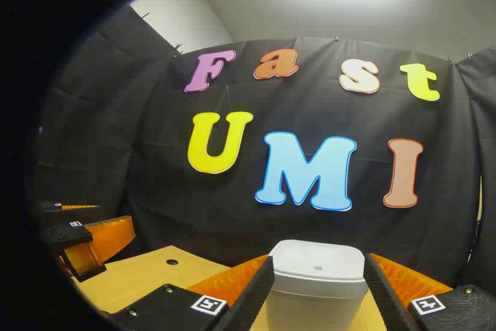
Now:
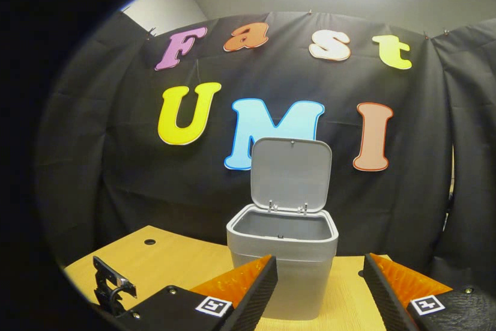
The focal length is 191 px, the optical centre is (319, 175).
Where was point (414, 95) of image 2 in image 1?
[443, 128]
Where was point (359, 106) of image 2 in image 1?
[391, 142]
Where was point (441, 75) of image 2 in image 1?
[467, 104]
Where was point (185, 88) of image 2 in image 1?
[216, 115]
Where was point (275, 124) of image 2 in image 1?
[308, 160]
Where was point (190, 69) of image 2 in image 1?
[220, 95]
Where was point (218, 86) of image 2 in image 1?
[249, 116]
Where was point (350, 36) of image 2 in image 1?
[378, 65]
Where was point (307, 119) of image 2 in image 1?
[339, 156]
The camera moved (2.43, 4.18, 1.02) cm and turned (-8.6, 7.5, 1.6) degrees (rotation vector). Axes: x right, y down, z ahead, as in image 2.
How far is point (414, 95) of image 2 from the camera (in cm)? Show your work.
Match in image 1: (443, 128)
Lens distortion: too large to triangulate
Depth by eye ≈ 70.2 cm
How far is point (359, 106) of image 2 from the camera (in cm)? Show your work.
Match in image 1: (391, 142)
Lens distortion: too large to triangulate
Depth by eye ≈ 68.6 cm
